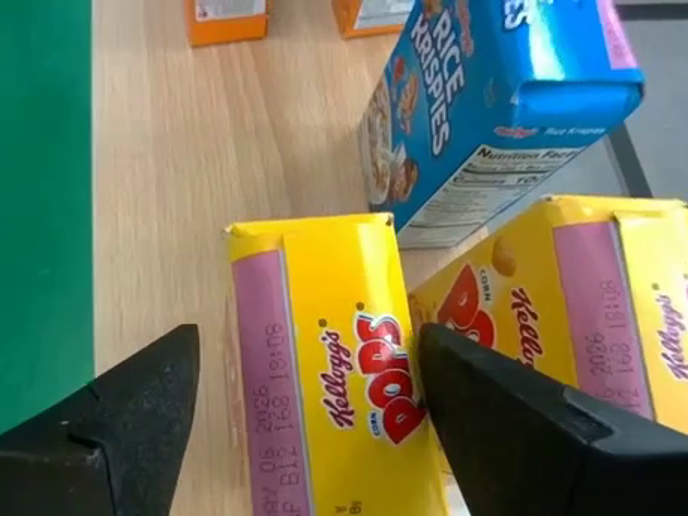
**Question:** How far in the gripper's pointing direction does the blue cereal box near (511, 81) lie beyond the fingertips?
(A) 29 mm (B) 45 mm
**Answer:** B

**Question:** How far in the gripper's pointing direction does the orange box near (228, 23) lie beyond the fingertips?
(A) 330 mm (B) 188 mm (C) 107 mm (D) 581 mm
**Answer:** B

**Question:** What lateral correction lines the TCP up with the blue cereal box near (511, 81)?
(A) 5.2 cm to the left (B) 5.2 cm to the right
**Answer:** B

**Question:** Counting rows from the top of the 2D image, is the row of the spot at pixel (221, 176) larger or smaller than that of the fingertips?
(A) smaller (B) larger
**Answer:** A

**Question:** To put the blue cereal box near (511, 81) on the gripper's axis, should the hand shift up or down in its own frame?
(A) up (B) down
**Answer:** A

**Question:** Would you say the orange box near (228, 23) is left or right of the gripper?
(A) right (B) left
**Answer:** B

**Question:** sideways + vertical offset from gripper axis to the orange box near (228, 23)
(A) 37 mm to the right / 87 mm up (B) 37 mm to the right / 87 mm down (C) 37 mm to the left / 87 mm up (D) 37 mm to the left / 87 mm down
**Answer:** C

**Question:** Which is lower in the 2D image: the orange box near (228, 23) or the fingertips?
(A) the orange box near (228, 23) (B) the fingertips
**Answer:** B

